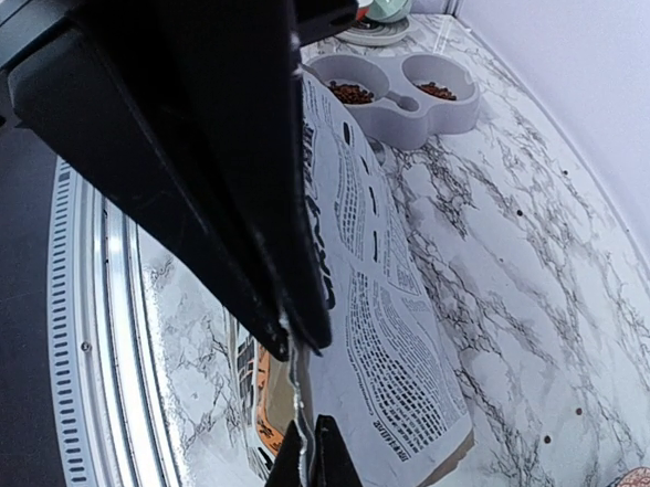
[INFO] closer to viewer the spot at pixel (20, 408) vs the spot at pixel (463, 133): The spot at pixel (20, 408)
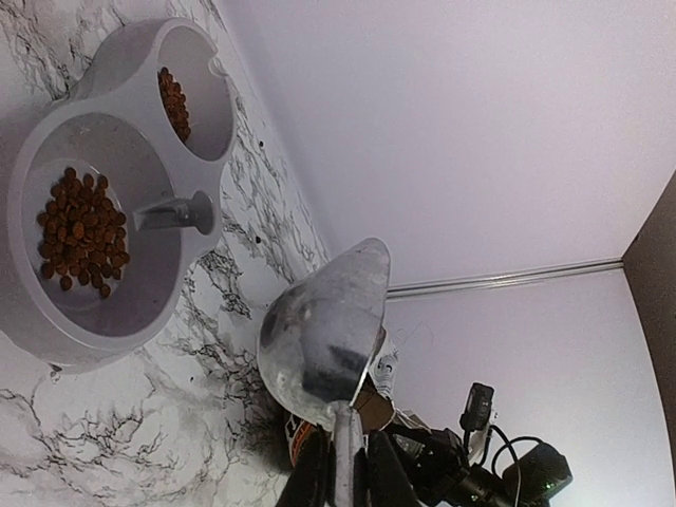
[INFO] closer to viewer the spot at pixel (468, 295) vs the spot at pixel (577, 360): The spot at pixel (577, 360)
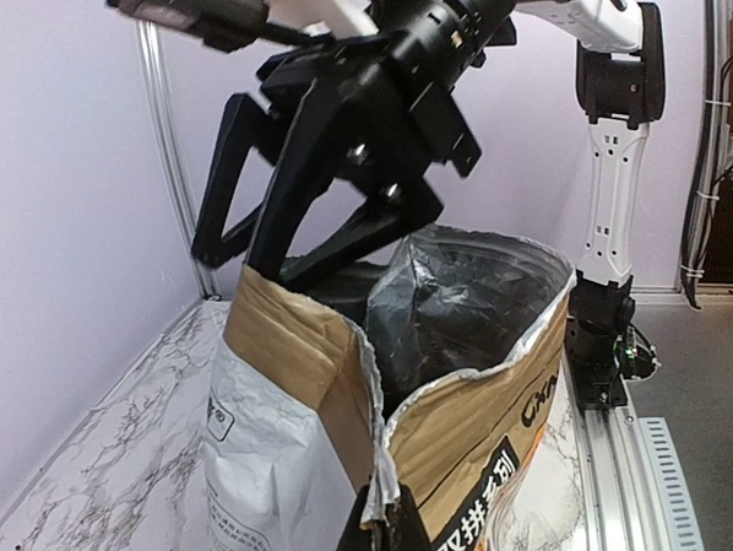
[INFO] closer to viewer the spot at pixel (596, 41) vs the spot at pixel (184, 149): The spot at pixel (596, 41)
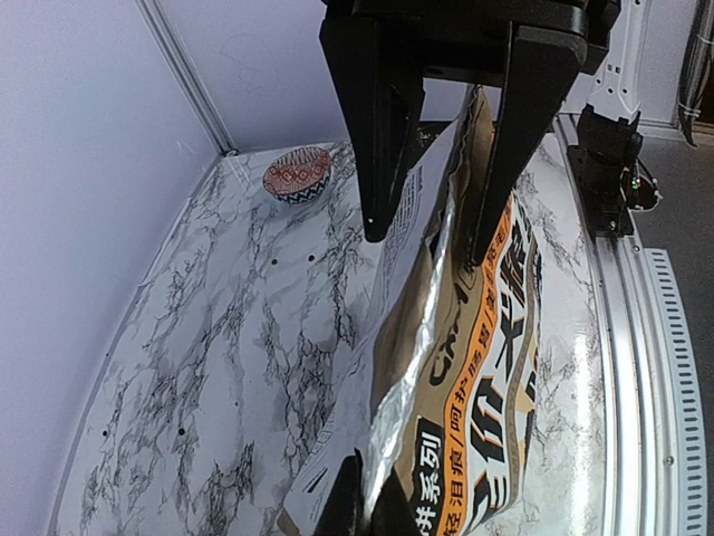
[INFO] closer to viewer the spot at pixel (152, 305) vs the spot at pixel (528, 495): The spot at pixel (528, 495)
